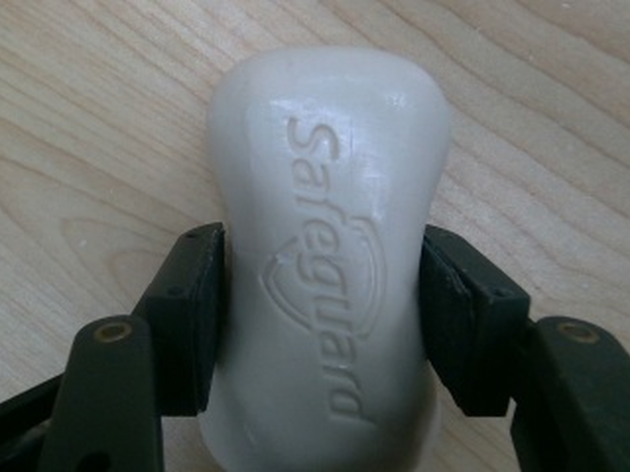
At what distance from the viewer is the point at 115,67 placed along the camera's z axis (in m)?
0.105

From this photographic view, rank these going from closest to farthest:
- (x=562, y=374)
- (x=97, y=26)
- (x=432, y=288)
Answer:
(x=562, y=374), (x=432, y=288), (x=97, y=26)

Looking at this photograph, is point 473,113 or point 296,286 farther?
point 473,113

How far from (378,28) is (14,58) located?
9.4 cm

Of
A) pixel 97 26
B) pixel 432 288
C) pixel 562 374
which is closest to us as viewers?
pixel 562 374

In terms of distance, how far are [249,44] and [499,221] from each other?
78 millimetres

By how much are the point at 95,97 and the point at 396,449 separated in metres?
0.107

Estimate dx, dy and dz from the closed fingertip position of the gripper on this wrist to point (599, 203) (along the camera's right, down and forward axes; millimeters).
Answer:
(72, -15, 1)

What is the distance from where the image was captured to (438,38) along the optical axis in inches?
4.35

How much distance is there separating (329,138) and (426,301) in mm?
38

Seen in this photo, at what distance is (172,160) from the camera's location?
0.351 feet

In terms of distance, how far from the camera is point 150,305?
0.218ft

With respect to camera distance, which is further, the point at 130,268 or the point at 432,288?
the point at 130,268

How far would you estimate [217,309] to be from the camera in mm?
84

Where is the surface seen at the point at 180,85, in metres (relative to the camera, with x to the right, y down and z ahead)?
(-0.034, -0.038, 0.107)

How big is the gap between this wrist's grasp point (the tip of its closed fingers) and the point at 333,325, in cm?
3.6

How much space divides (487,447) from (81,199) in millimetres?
122

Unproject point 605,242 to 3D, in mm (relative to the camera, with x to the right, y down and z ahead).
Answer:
(74, 2, 114)

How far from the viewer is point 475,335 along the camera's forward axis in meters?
0.072

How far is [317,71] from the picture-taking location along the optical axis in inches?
3.04

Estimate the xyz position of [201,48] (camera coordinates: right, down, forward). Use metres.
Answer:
(-0.029, -0.048, 0.107)

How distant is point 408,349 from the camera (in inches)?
3.25

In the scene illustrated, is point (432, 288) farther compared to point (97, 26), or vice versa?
point (97, 26)

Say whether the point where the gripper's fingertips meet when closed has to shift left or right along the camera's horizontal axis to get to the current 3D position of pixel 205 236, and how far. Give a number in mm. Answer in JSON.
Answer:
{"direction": "left", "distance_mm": 23}

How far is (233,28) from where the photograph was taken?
0.351ft

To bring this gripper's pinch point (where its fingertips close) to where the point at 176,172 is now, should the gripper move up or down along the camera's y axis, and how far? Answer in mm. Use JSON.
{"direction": "up", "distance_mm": 23}

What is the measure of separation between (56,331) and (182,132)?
0.061 metres
